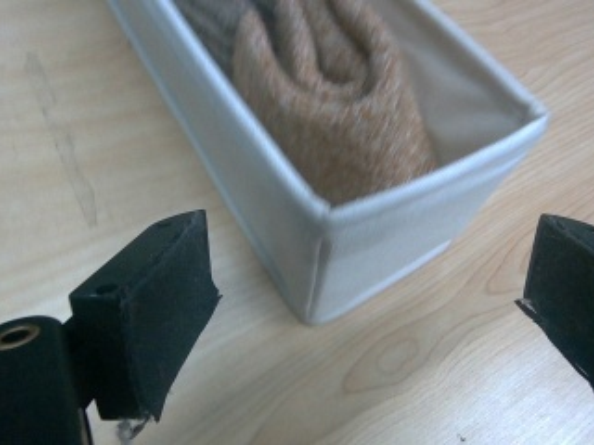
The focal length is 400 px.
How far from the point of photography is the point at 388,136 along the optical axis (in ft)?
0.48

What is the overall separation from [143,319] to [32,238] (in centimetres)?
18.6

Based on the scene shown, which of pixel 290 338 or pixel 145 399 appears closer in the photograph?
pixel 145 399

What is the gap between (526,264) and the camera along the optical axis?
228mm

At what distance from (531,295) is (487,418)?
0.12 meters

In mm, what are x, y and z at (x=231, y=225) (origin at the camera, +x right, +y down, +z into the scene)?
(-36, 2, 231)

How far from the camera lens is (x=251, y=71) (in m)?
0.16

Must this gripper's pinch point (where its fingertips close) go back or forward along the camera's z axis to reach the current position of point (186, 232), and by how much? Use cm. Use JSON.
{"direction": "back", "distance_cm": 2.2}

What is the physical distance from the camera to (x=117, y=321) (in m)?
0.07

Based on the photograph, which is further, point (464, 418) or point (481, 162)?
point (464, 418)

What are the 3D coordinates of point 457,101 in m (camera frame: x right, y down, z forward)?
(0.071, -0.054, 0.171)

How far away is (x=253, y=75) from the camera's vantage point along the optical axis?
16.0 centimetres

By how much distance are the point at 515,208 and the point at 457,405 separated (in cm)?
13.0

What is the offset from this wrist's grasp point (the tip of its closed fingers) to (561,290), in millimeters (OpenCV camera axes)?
(37, 7, -30)

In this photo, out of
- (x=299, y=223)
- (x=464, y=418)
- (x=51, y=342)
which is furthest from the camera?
(x=464, y=418)

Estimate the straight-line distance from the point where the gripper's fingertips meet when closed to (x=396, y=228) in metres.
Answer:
0.04

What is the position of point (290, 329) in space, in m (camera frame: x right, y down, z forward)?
(-0.003, 0.053, 0.203)

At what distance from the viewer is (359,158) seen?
15.0cm

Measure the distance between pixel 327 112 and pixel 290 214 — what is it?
0.04 m

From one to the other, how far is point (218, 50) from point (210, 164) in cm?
7.3

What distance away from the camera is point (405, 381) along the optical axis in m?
0.19

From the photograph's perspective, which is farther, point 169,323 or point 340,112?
point 340,112

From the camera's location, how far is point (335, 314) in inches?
8.02

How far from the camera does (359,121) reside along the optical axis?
144 millimetres

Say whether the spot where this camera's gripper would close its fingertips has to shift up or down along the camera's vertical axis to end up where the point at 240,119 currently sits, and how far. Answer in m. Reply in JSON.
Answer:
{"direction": "up", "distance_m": 0.042}

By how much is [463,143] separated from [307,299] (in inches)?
3.87

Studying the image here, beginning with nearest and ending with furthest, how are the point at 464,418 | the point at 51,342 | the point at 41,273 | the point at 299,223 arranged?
the point at 51,342, the point at 299,223, the point at 464,418, the point at 41,273
